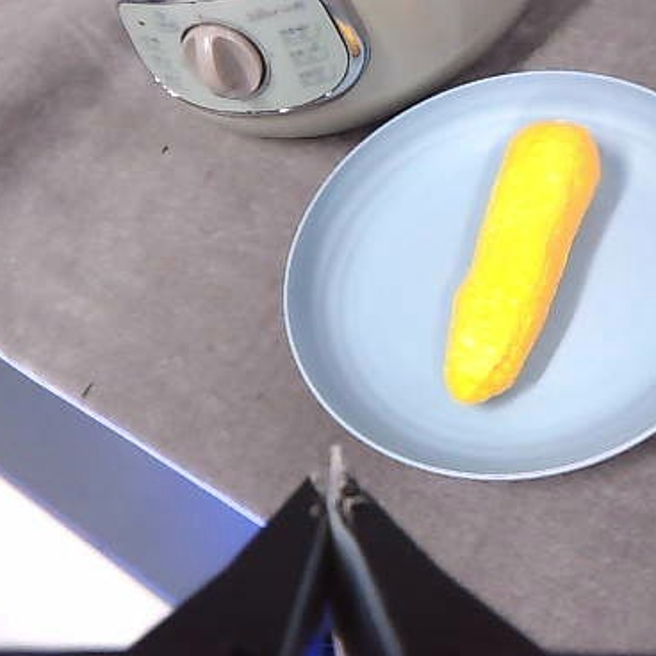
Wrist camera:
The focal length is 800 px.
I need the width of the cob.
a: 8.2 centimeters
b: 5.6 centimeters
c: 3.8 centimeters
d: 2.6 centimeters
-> c
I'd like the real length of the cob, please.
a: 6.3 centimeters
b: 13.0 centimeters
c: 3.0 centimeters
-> b
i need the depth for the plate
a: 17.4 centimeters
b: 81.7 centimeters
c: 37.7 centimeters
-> c
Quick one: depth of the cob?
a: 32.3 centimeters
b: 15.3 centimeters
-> a
